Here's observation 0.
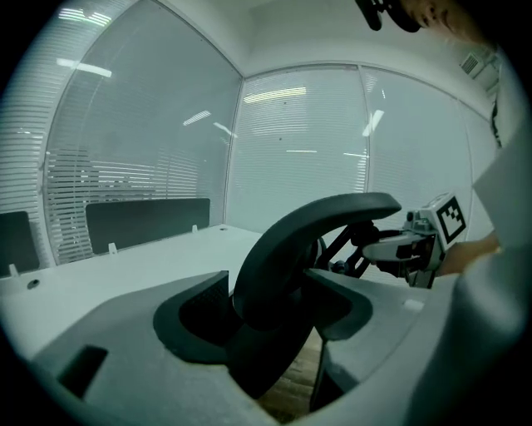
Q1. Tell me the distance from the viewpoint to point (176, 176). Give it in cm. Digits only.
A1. 70.5

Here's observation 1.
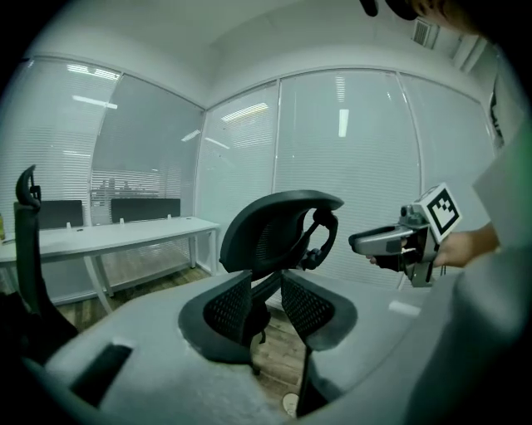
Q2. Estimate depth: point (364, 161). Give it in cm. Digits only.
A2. 75.3

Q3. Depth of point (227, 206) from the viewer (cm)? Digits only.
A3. 135.5

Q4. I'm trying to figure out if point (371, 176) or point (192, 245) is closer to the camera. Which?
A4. point (371, 176)

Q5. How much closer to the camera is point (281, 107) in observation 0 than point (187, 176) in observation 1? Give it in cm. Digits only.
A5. 61.0

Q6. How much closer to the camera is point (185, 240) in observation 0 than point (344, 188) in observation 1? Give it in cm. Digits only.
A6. 13.5

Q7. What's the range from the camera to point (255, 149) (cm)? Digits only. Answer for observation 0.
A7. 103.4

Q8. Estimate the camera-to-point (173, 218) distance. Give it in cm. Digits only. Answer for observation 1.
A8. 136.7

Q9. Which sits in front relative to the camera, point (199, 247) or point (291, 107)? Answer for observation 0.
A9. point (199, 247)

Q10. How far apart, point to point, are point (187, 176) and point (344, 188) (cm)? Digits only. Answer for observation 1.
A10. 181.2

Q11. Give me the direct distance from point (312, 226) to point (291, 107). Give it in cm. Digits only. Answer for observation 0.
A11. 122.1

